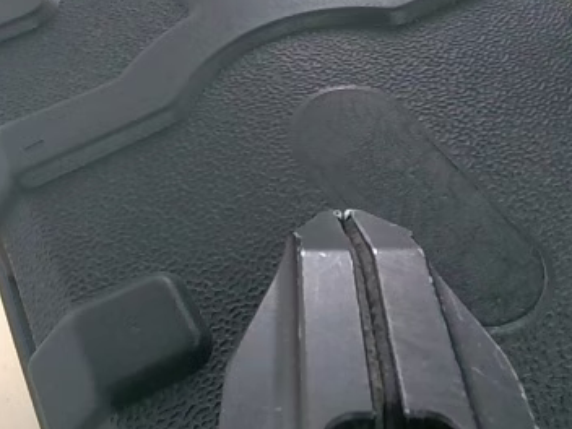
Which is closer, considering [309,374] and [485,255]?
[309,374]

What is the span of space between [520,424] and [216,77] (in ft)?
0.337

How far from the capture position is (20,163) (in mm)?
130

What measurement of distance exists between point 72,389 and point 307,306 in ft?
0.184

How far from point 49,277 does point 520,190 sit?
0.294 feet

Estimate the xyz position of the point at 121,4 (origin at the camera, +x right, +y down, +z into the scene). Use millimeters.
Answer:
(-42, -53, 161)

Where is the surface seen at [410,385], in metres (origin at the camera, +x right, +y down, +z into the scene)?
(0.012, 0.016, 0.061)

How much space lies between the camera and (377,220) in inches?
3.77

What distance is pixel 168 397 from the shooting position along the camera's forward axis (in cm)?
10.4

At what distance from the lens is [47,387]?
10.8 cm

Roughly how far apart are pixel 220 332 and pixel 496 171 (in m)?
0.060

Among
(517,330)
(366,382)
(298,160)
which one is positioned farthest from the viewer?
(298,160)

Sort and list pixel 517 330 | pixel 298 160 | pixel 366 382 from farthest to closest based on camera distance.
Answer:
pixel 298 160 > pixel 517 330 > pixel 366 382

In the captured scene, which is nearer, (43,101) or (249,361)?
(249,361)

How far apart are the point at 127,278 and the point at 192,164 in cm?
2.7

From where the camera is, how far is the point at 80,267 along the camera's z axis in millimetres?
119

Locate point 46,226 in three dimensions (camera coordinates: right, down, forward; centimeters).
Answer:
(-4.7, 0.2, 12.5)

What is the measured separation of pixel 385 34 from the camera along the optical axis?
0.488ft

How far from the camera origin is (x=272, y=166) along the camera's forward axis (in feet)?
0.420

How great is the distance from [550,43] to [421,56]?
29 millimetres

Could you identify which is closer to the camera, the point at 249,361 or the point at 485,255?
the point at 249,361

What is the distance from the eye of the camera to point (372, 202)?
121 millimetres

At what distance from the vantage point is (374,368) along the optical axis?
0.064m
